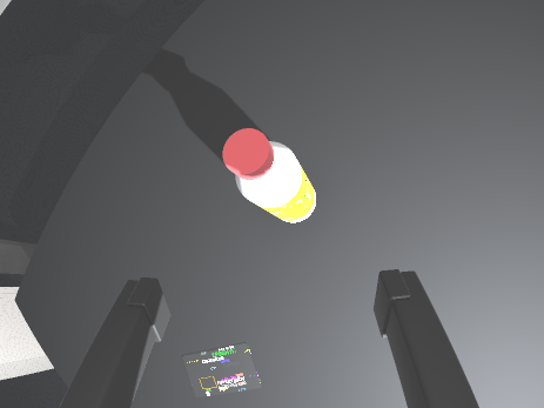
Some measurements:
Seen from the camera, the card at pixel (222, 370) lies further off than the bottle at pixel (269, 175) by about 11.3 cm.
The scene depth at point (129, 247) is 38.0 cm.
The depth of point (257, 385) is 30.7 cm.
The bottle at pixel (269, 175) lies at a distance from the card at pixel (222, 370) of about 24.0 cm.
Point (51, 392) appears at a camera distance of 117.6 cm.
